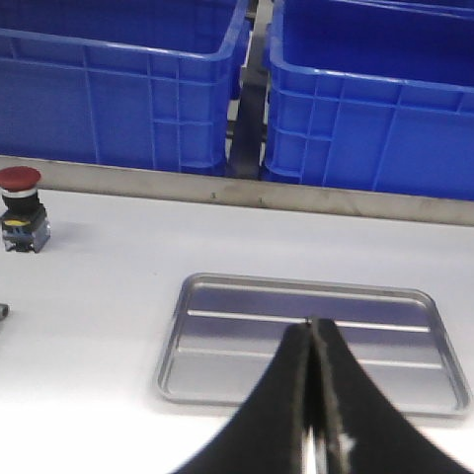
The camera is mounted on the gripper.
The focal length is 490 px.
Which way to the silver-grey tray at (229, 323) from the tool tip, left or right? left
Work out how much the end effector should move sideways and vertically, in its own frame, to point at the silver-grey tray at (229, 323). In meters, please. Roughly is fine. 0.07 left / 0.15 down
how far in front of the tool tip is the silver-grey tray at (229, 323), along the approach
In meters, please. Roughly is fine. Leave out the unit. 0.26
